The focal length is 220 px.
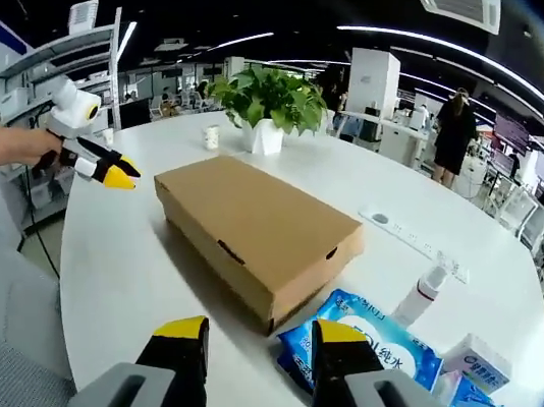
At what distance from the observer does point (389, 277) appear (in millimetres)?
295

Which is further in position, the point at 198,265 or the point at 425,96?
the point at 425,96

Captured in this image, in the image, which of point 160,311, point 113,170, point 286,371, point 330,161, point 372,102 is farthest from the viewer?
point 372,102

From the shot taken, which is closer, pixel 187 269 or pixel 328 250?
pixel 328 250

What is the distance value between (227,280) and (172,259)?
0.413 ft

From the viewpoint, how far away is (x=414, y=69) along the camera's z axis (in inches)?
167.73

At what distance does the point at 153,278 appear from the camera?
0.256 meters

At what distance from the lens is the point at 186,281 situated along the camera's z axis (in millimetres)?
262

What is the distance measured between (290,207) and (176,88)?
7.057m

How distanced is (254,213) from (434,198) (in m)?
0.676

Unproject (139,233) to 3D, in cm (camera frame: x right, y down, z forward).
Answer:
(-23.8, 5.1, 33.2)

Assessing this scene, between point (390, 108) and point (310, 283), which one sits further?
point (390, 108)

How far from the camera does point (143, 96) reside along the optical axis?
16.472 feet

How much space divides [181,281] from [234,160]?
0.776 feet

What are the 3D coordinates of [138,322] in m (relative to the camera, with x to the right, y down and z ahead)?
(-0.161, 0.142, 0.194)

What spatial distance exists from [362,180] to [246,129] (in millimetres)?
411

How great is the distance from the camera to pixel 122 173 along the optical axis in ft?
0.824

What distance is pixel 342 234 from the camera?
0.748 feet

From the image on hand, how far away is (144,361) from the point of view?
53 mm

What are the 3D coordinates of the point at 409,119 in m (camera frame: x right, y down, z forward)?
(3.193, -2.002, 4.011)

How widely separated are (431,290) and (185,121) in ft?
4.949

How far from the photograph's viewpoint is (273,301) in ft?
0.533

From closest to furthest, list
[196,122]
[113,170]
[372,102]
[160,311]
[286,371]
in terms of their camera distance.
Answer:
[286,371] < [160,311] < [113,170] < [196,122] < [372,102]
